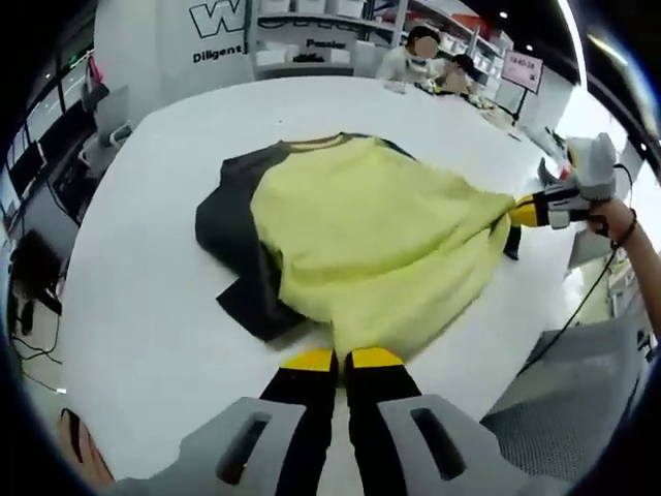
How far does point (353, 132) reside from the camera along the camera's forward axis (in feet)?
1.236

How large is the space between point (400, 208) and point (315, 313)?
16.6 cm

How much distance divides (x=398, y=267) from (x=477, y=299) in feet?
0.356

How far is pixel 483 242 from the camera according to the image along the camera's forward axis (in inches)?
8.69

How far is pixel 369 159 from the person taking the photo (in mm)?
326

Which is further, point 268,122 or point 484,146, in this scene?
point 484,146

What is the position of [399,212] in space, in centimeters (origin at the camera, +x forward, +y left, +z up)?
(25.2, -7.5, 4.3)

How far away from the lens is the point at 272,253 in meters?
0.180

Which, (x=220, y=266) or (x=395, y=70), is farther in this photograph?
(x=395, y=70)

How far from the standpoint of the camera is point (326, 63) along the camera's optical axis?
149.7 centimetres

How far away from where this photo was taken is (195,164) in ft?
0.989

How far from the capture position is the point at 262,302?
0.161m

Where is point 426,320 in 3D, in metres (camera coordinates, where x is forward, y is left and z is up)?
(0.152, -0.069, -0.056)

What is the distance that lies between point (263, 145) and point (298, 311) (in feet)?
1.017

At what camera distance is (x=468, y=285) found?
0.196m

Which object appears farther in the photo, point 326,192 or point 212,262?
point 326,192

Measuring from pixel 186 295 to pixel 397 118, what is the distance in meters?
0.610
